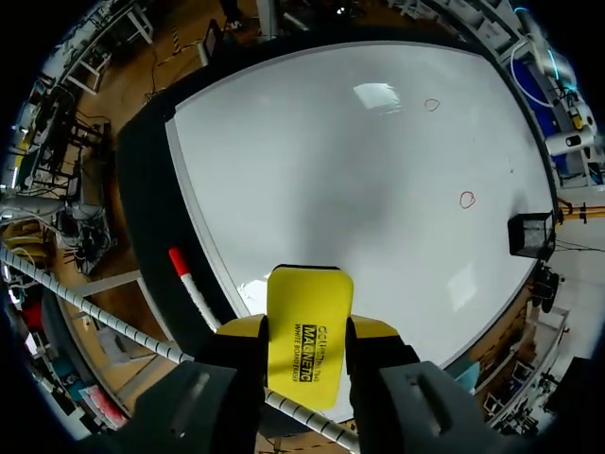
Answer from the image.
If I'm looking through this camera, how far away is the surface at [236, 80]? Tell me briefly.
The depth of the surface at [236, 80] is 21.7 cm.
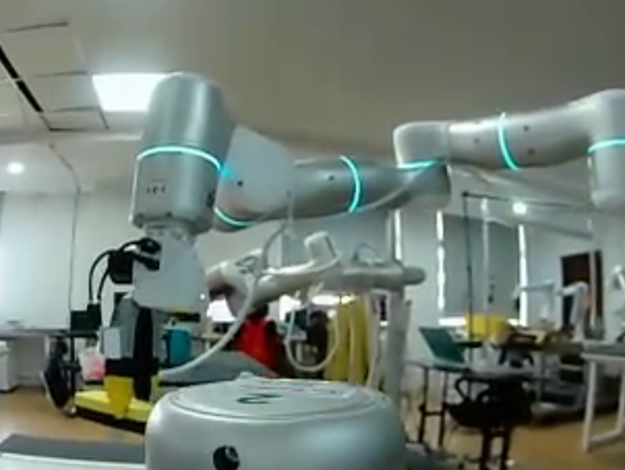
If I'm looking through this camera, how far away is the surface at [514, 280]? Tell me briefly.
The depth of the surface at [514, 280] is 475.7 cm.
